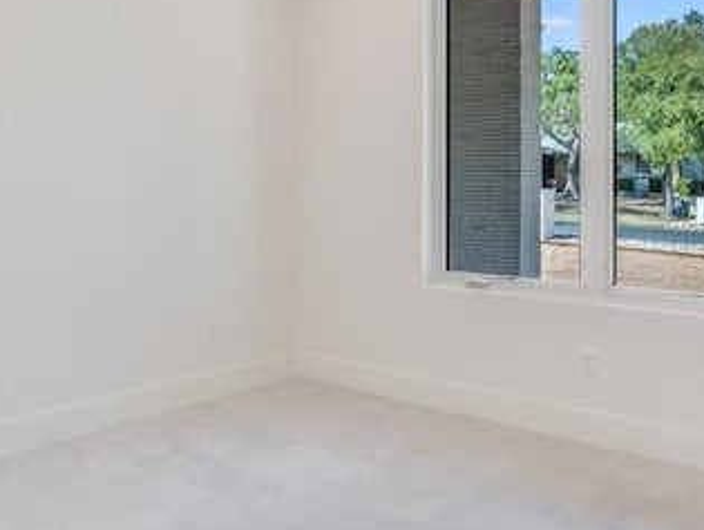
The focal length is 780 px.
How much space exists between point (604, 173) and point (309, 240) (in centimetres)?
173

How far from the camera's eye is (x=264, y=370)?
448cm

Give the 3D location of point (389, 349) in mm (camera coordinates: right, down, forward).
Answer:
(193, 444, 4291)

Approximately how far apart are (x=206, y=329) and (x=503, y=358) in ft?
4.98

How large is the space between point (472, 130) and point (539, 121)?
1.22 ft

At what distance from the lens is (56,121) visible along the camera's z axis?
3.31 m

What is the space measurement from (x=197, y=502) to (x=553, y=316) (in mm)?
1829

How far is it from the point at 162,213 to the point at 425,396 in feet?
5.40

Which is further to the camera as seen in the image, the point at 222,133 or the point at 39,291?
the point at 222,133

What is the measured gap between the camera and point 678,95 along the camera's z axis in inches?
135

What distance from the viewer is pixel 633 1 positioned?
3.51 m

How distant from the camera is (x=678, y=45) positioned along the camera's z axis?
340 cm

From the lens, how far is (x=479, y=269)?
4.12m

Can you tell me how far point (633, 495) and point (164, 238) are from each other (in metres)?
2.33

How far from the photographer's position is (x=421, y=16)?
4.01 m

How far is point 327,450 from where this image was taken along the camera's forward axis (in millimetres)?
3421

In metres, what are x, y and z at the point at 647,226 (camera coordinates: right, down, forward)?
(1.29, -0.18, 3.56)

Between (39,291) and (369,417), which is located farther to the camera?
(369,417)

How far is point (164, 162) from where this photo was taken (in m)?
3.81

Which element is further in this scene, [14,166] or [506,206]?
[506,206]

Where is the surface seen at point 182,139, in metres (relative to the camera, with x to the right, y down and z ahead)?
(-0.88, -0.65, 3.89)
